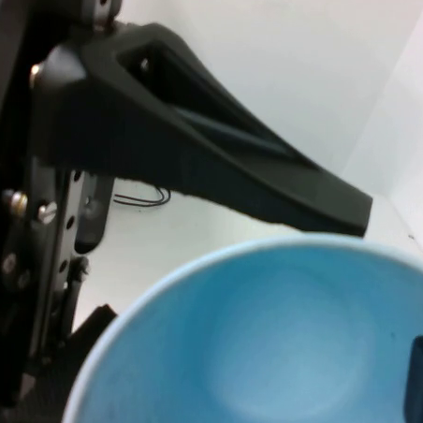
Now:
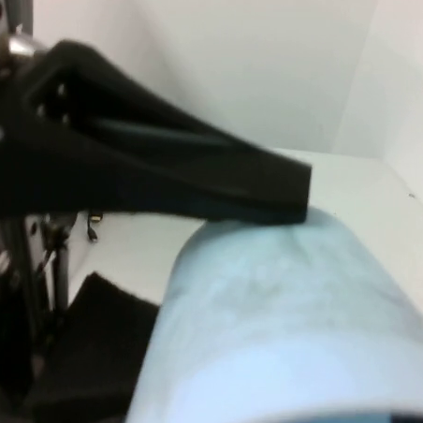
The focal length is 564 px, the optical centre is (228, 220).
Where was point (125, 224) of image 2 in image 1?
[128, 219]
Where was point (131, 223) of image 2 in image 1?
[134, 219]
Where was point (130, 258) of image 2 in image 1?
[128, 254]
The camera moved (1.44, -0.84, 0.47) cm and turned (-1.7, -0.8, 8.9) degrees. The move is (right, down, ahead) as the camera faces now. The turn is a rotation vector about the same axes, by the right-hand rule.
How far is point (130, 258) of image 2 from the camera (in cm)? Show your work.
Same point in image 1: (128, 254)
Lens distortion: small
Without the rotation = (128, 254) rotated by (1.7, 0.8, -8.9) degrees = (141, 252)
Parallax in x = 141 − 130 = 11 px
Pixels from centre = 141 − 228 = -87 px
Depth = (focal length × move right − pixels from centre × move ahead) / parallax = (564 × 1.44 − (-87) × 0.47) / 11 = (812.16 − (-40.89)) / 11 = 853.05 / 11 = 77.5 cm
